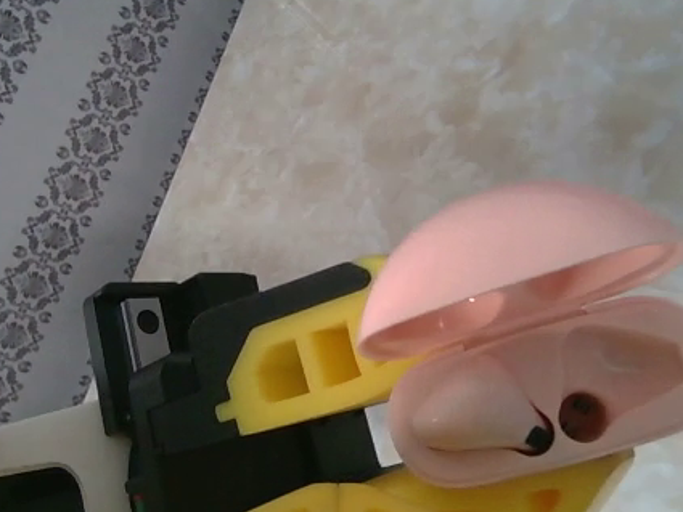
Farther one, the point at (283, 246) or the point at (444, 446)? Answer: point at (283, 246)
What distance separates the point at (192, 122) from the camera, in centimeters? Answer: 82.2
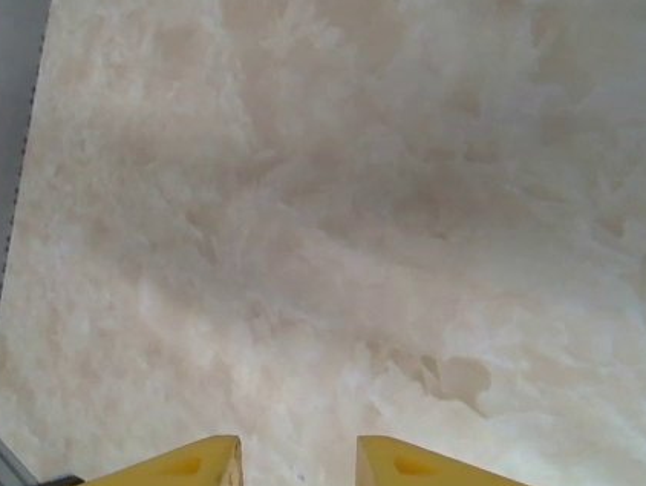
Farther one, the point at (343, 384) or the point at (574, 34)? Answer: point at (343, 384)
What distance separates the point at (219, 112) from the camera, in centimeters? Answer: 43.8
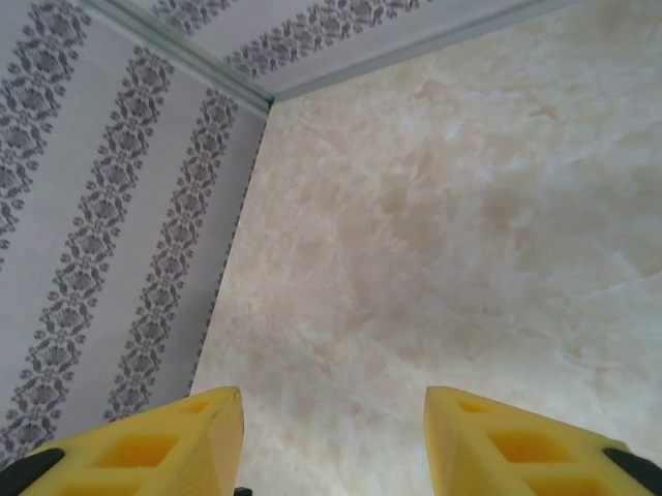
Farther one, the point at (368, 264) or the point at (554, 59)? Answer: point at (368, 264)
What distance separates the point at (392, 346) from the camera, in centimeters? Answer: 43.2
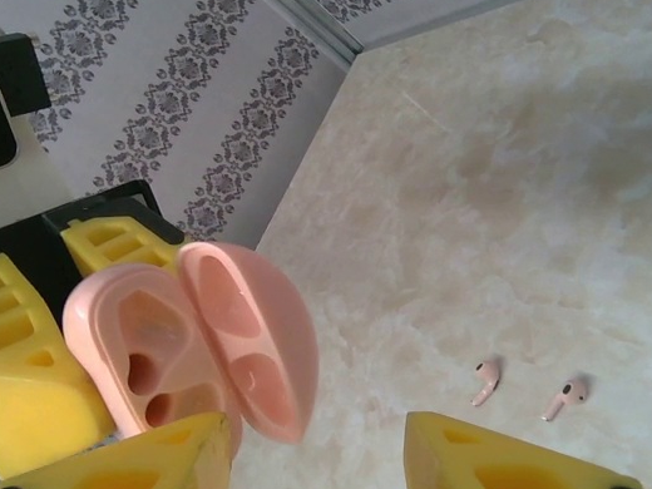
Farther one, the point at (621, 25) or the point at (257, 473)? Answer: point at (257, 473)
What distance separates the point at (617, 352) from the camera, in centimeters? Answer: 29.4
